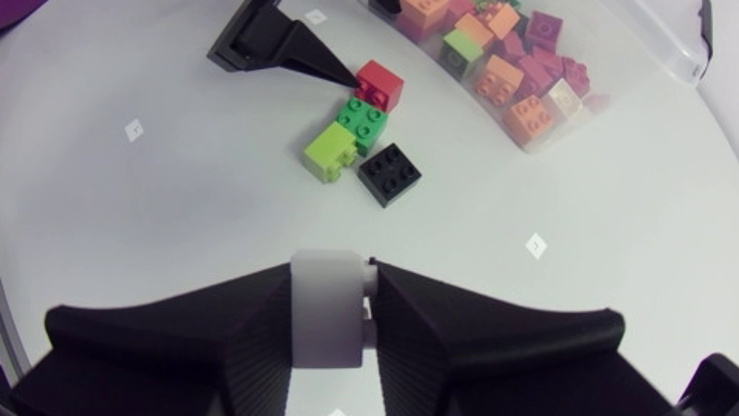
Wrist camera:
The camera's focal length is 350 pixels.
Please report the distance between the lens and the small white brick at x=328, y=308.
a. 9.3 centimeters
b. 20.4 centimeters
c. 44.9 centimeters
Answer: a
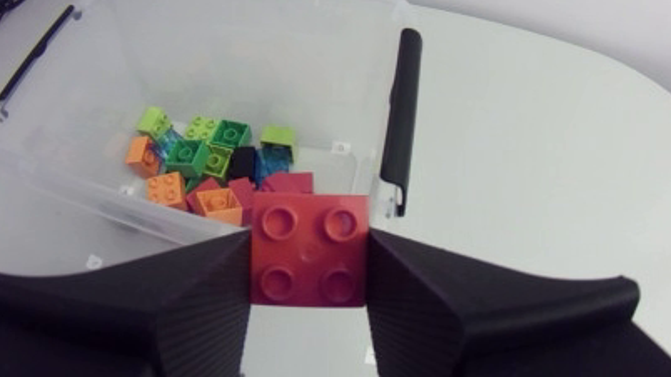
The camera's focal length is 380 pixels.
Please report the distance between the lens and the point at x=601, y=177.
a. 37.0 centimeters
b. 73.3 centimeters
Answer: a
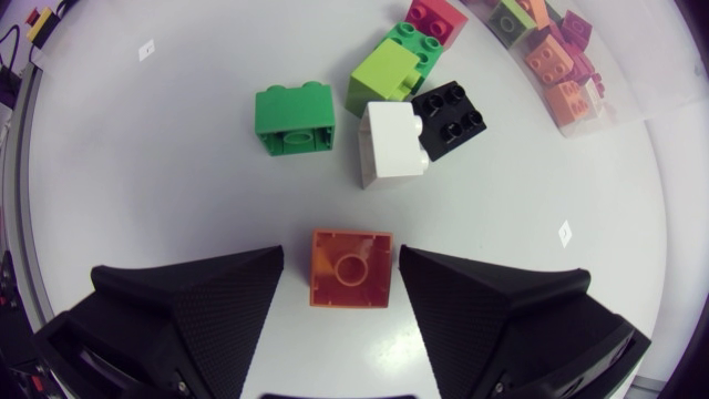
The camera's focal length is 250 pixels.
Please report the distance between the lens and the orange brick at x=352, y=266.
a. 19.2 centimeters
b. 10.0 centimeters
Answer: b
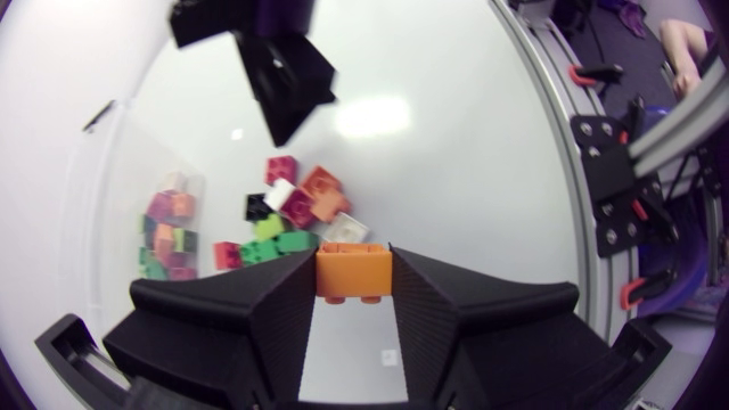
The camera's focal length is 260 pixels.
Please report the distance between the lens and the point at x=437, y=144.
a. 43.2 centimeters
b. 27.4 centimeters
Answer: b
